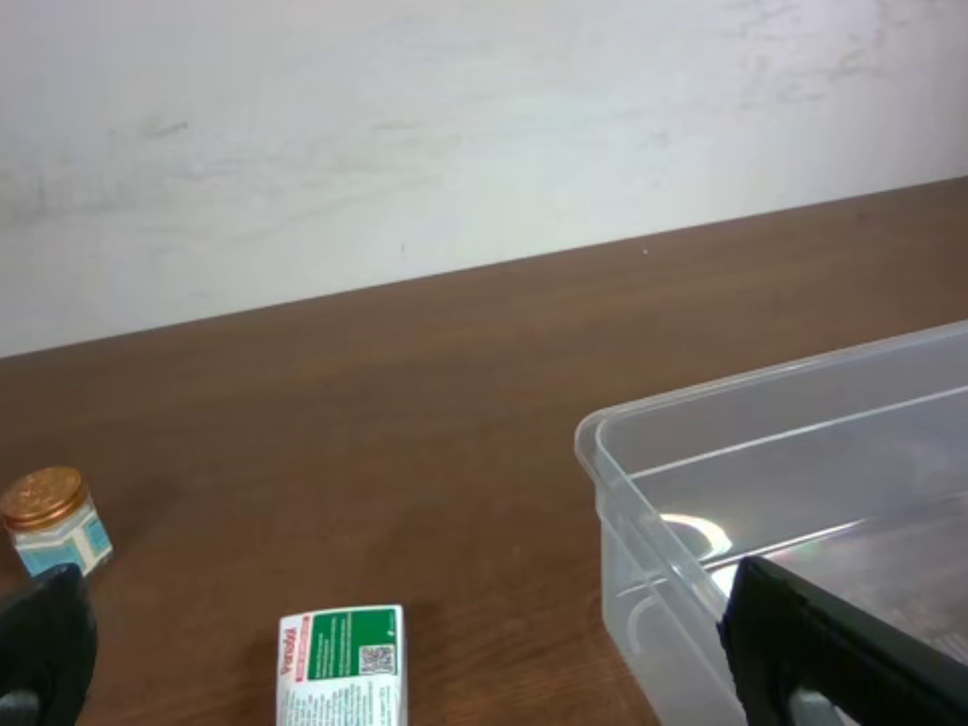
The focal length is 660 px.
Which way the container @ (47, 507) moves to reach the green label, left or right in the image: right.
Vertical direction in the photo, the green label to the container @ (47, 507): up.
